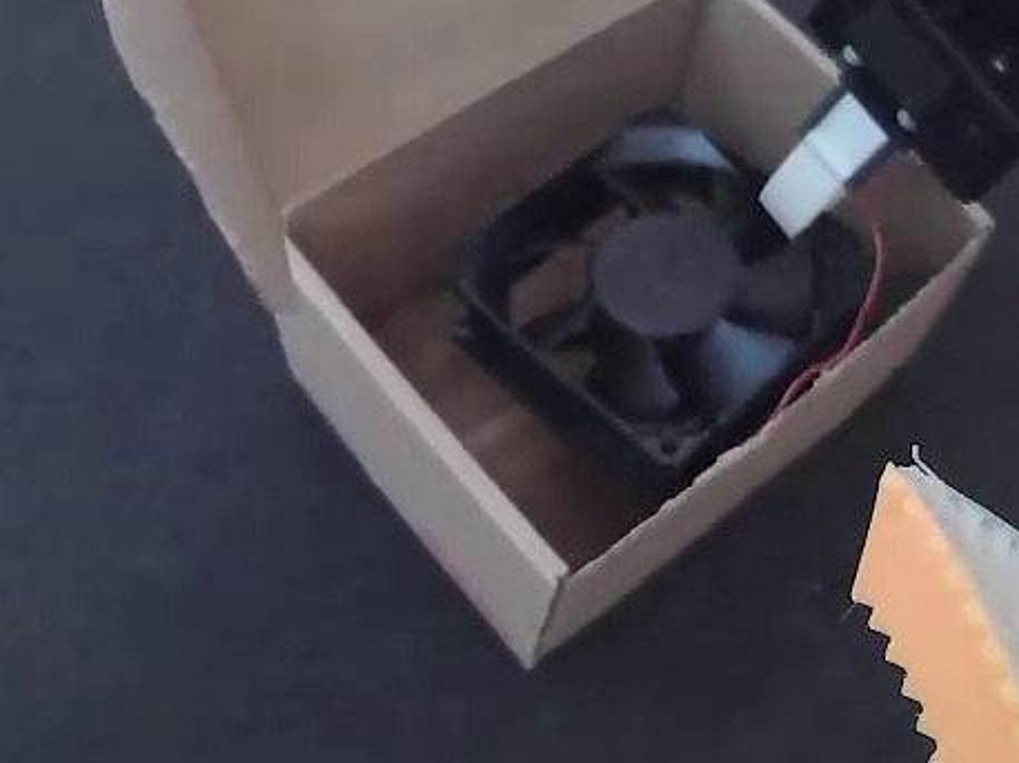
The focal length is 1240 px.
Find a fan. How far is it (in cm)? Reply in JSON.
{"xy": [635, 299], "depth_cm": 33.5}
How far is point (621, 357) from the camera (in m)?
0.339
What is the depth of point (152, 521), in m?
0.381
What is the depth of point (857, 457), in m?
0.389
